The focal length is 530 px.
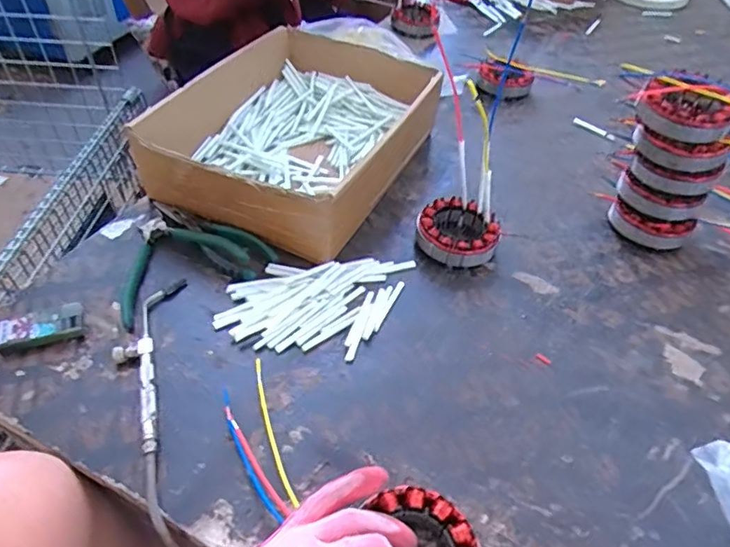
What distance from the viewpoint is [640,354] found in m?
0.488

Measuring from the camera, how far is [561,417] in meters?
0.438

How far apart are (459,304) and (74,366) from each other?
349 millimetres

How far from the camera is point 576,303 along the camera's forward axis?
1.732 ft

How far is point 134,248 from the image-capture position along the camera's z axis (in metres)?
0.534

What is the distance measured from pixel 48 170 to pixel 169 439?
4.193 ft

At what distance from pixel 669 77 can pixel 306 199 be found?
377 mm

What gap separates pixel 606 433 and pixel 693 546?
0.298 feet

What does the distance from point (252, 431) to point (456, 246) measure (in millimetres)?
266

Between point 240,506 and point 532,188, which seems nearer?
point 240,506

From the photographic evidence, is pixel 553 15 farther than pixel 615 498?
Yes

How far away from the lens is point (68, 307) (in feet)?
1.525

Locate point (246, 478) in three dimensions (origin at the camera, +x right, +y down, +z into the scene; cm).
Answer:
(-8.6, 14.9, 38.4)

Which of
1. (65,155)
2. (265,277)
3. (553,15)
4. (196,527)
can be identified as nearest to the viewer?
(196,527)

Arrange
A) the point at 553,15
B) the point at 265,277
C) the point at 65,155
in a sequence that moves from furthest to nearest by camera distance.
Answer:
the point at 65,155, the point at 553,15, the point at 265,277

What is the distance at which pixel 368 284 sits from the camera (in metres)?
0.520

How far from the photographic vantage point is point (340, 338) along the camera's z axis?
1.558ft

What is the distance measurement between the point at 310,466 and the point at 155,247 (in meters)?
0.281

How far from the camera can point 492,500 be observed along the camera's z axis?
0.389 metres

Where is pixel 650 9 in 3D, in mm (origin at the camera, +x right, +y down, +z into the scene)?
(566, -524, 1056)

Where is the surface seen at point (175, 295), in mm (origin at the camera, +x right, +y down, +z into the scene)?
(-181, 21, 501)

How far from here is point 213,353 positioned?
1.515 ft

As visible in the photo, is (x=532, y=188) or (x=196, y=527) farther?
(x=532, y=188)
